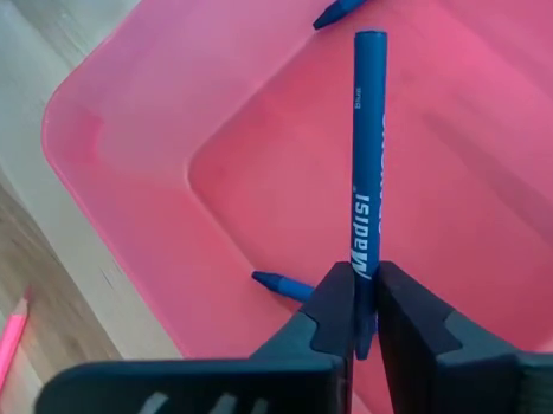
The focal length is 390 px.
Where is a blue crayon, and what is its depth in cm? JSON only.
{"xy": [370, 60], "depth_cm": 8.5}
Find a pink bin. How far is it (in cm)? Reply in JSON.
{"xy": [544, 141], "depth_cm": 16.4}
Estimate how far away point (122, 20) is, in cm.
22.8
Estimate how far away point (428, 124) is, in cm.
17.6
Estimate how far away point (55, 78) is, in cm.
23.2
